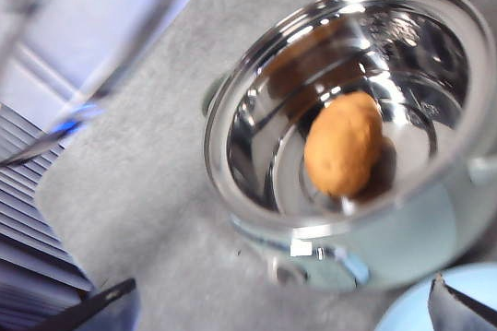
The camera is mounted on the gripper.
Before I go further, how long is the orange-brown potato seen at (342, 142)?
about 9.3 centimetres
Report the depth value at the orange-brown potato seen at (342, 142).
about 34.4 centimetres
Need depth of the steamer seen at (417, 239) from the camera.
about 29.2 centimetres
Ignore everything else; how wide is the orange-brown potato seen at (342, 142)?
about 6.6 centimetres
